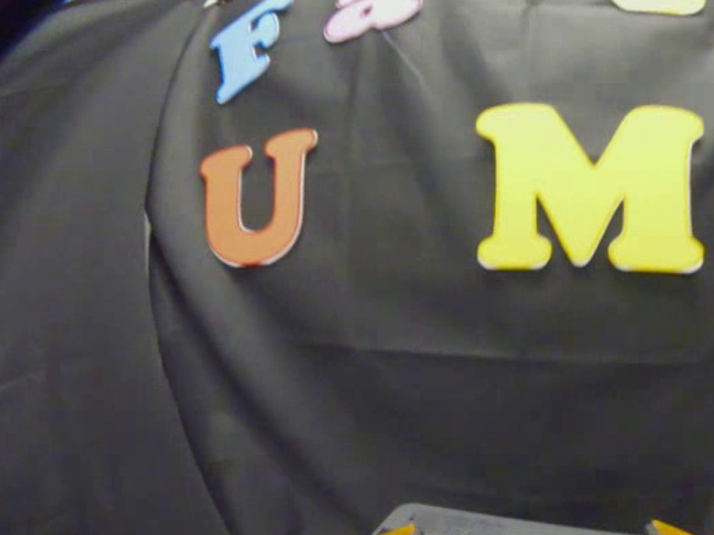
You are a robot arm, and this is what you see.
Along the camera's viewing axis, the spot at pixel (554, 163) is 331 mm out.
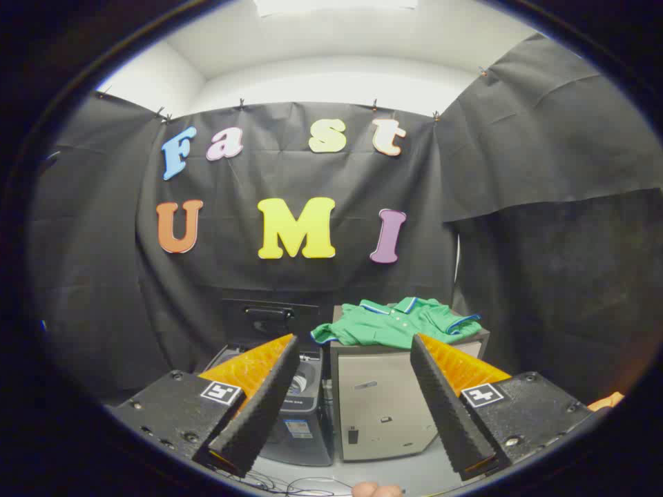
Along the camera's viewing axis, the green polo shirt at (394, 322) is 536 mm out.
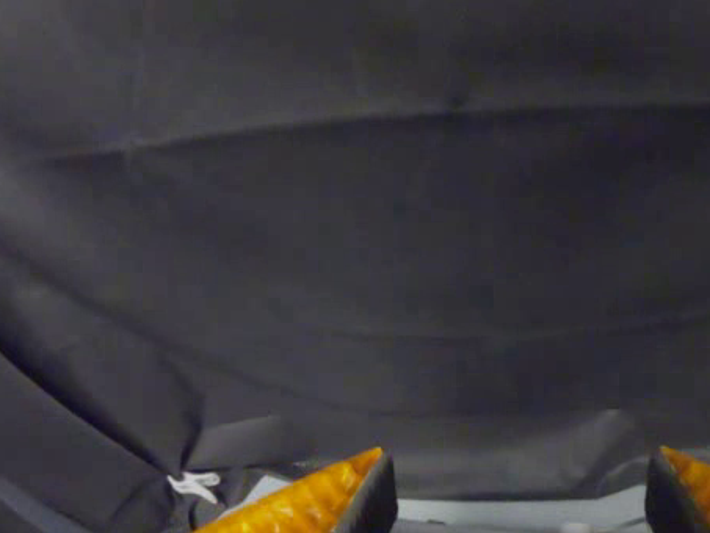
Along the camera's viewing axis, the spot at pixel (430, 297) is 472 mm out.
